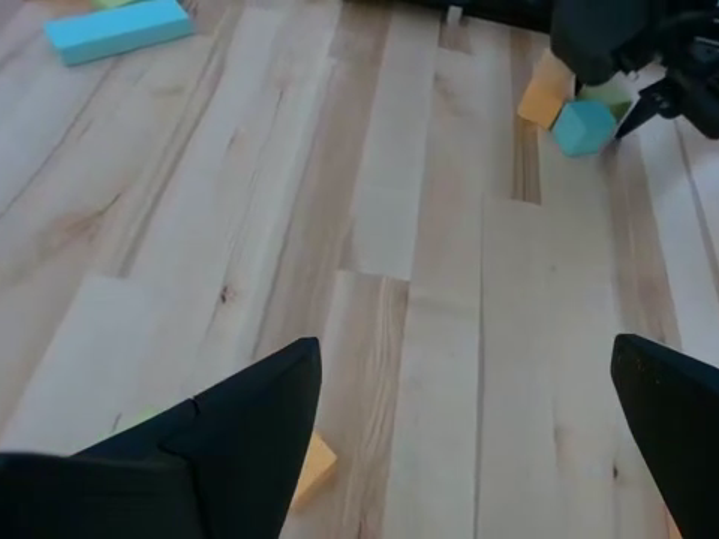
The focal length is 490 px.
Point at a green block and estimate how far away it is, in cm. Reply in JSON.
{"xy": [619, 104], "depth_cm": 38.2}
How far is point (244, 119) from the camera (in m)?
0.338
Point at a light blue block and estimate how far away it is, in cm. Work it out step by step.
Pixel: (583, 129)
Edges: (569, 156), (596, 102)
Span in the image = sqrt((596 - 569)^2 + (156 - 102)^2) = 60 px
Physical span ≈ 4.4 cm
Depth = focal length * physical span / span in the image = 490 * 4.4 / 60 = 35.9 cm
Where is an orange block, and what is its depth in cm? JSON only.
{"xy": [319, 466], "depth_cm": 20.5}
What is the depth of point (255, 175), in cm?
31.4
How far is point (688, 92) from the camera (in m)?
0.303
